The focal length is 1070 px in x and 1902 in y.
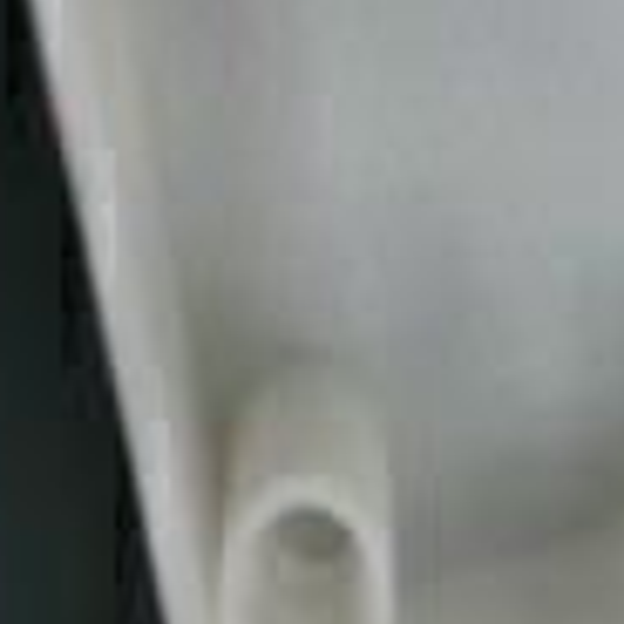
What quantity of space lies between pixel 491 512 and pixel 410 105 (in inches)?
2.20

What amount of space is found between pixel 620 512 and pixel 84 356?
0.374 ft

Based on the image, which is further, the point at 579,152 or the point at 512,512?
the point at 512,512

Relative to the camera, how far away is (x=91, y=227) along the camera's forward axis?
0.19 meters

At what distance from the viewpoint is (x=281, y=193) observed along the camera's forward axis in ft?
0.69

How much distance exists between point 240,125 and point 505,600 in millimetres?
78

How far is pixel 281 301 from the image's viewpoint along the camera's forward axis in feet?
0.71

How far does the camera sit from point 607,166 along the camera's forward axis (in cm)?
20.7

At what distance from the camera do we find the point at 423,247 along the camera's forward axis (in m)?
0.21

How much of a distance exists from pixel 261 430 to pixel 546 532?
0.06 m

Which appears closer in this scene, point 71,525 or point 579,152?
point 579,152

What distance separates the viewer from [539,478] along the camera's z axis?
0.23 meters

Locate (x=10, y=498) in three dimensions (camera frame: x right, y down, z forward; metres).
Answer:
(-0.062, 0.022, 0.233)

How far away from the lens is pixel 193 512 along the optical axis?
0.21 meters

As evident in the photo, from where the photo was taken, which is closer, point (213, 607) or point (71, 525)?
point (213, 607)

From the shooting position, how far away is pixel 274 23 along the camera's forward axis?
0.20 metres

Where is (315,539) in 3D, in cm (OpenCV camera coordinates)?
(0.1, 2.7, 22.9)

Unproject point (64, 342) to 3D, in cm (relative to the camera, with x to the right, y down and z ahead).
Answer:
(-4.9, 0.3, 22.3)

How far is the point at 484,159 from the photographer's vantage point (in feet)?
0.68

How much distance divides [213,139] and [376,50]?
3.3 cm
